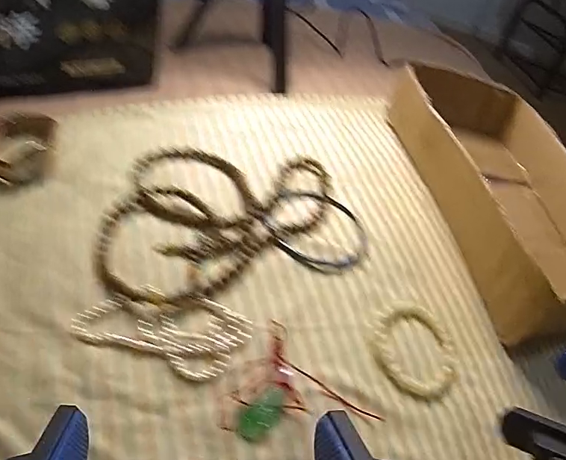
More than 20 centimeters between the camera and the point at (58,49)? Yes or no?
yes
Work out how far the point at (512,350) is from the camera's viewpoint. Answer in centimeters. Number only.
28.7
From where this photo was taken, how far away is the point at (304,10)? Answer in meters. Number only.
0.606
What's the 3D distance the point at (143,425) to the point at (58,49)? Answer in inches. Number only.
11.9
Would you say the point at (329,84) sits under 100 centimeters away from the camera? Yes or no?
yes
